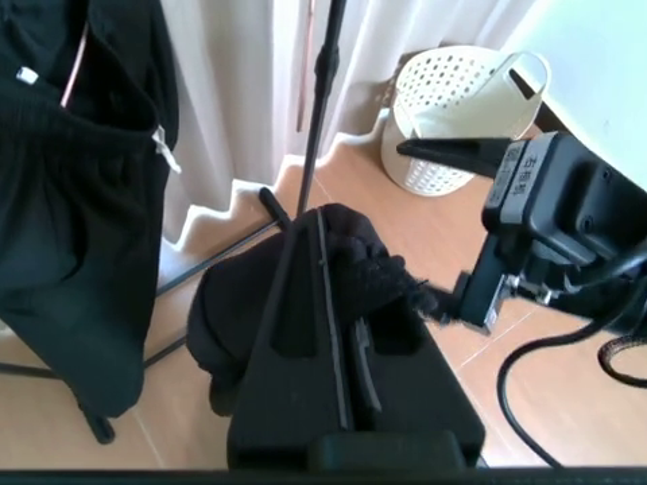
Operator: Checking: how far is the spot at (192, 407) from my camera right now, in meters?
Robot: 1.215 m
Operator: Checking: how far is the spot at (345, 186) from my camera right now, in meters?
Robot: 1.493 m
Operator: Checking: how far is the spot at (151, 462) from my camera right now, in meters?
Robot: 1.145 m
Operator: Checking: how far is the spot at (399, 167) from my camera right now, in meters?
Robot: 1.410 m
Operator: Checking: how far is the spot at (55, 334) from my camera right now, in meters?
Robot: 0.427 m
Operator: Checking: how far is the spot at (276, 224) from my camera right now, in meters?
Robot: 1.400 m
